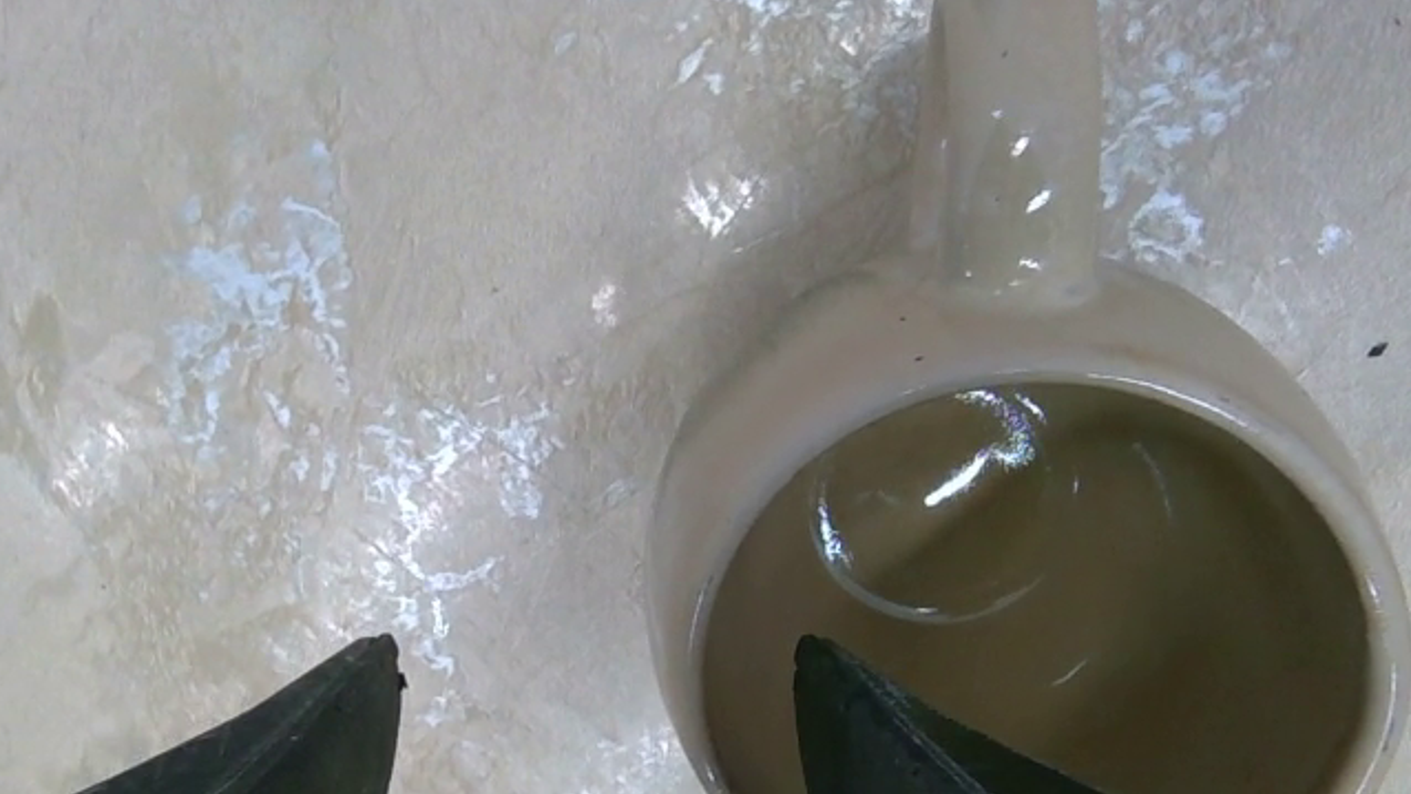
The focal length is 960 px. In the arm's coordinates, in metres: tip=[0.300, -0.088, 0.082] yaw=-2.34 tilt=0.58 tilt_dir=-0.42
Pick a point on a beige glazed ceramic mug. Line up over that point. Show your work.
Beige glazed ceramic mug: pixel (1062, 640)
Where the gripper would land: (663, 572)
Gap right in the image ≈ 0.078 m
Gap up in the image ≈ 0.002 m
Image right, in the arm's axes = (cos(yaw), sin(yaw)) = (cos(-2.34), sin(-2.34)) = (-0.696, -0.718)
Image up, in the arm's axes = (-sin(yaw), cos(yaw)) = (0.718, -0.696)
Move = gap right × image right + gap up × image up = 0.078 × (-0.696, -0.718) + 0.002 × (0.718, -0.696) = (-0.053, -0.057) m
New position = tip + move = (0.300, -0.088) + (-0.053, -0.057) = (0.247, -0.145) m
Distance to move = √((-0.053)² + (-0.057)²) = 0.078 m
Lined up already (within 0.02 m)? 0.078 ≥ 0.02, so no
